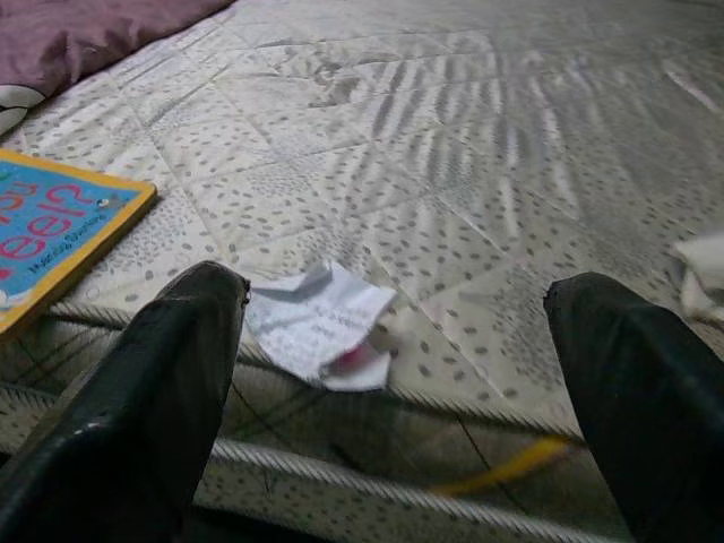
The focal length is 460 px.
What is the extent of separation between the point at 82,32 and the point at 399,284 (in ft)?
1.592

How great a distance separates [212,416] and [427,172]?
1.304 ft

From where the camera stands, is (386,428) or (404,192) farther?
(404,192)

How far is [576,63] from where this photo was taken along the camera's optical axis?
0.752m

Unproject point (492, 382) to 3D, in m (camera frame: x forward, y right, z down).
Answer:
(0.282, 0.080, 0.070)

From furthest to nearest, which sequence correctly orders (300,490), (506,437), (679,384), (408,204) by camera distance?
(408,204), (300,490), (506,437), (679,384)

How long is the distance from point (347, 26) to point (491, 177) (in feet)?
1.469

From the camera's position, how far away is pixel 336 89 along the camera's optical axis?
566 millimetres

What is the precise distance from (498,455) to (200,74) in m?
0.528

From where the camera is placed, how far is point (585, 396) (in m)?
0.086

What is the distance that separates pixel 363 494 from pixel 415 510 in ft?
0.113

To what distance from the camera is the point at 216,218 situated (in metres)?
0.365

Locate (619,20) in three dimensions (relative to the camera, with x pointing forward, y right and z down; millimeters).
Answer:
(979, 547, -526)

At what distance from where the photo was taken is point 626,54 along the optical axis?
816mm

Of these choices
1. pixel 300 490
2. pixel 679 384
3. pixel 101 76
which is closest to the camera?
pixel 679 384

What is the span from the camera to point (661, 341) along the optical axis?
0.067 metres

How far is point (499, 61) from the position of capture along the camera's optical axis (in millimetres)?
710

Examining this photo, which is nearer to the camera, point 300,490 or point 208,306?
point 208,306

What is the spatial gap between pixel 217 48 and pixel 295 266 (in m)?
0.439

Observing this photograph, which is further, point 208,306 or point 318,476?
point 318,476

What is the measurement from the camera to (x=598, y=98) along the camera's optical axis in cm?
65.1

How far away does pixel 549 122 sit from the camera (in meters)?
0.568

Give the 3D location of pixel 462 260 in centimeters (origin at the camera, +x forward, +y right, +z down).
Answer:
(35.9, 7.8, -0.6)
